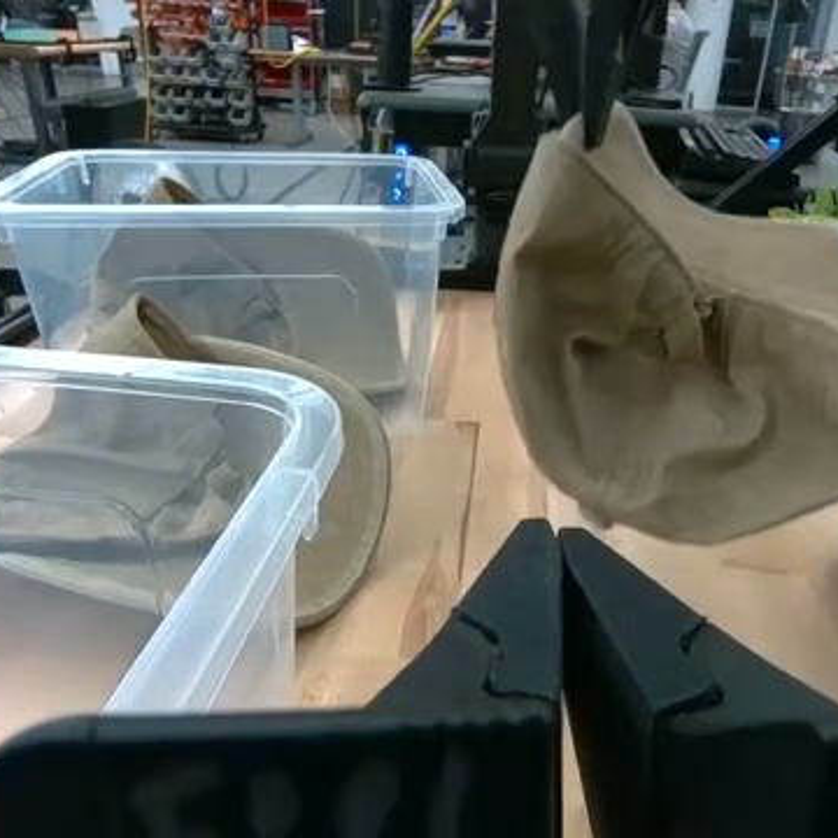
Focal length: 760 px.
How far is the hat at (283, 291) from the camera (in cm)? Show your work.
True span: about 15.9 cm
Endpoints: (112, 243), (396, 324)
Span in pixels = sqrt((396 - 112)^2 + (324 - 243)^2) = 295 px
Depth = focal length * true span / span in pixels = 760 * 15.9 / 295 = 41.0 cm
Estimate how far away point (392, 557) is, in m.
0.388
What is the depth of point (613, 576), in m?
0.086
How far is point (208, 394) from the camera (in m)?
0.227
